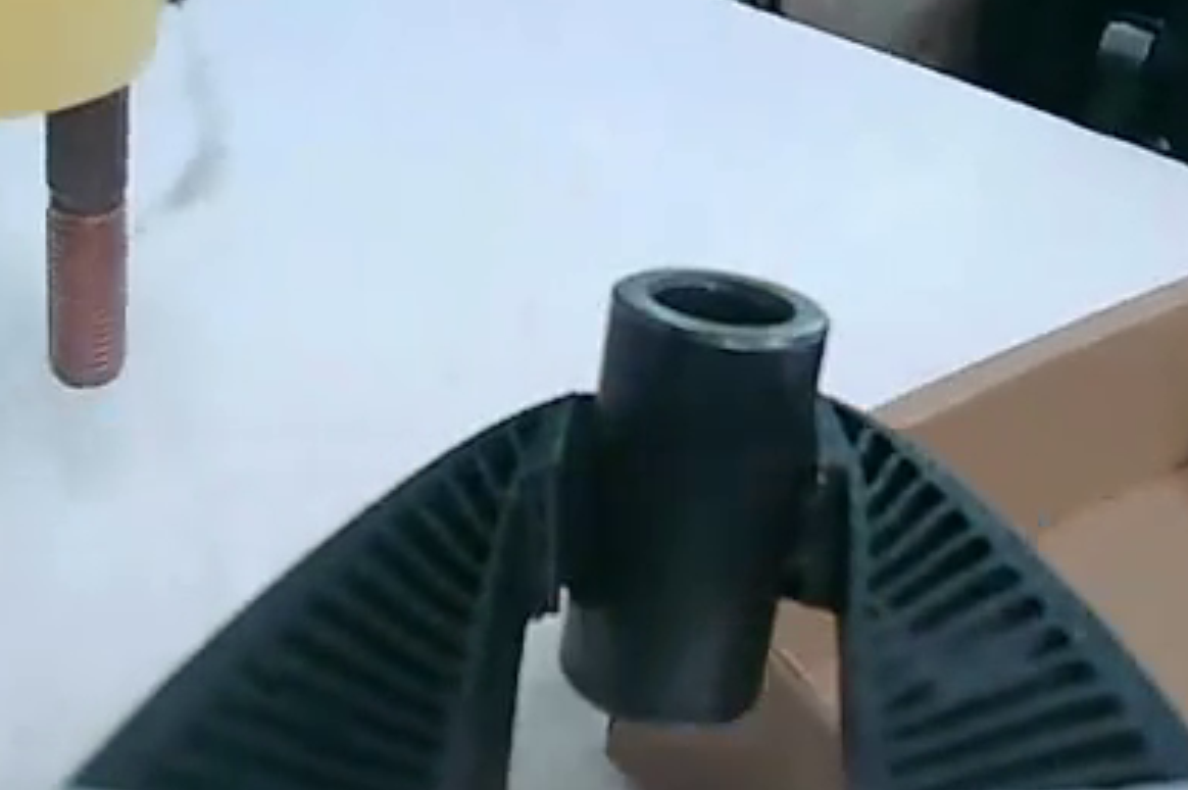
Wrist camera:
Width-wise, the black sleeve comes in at 0.02 meters.
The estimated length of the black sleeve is 0.04 meters.
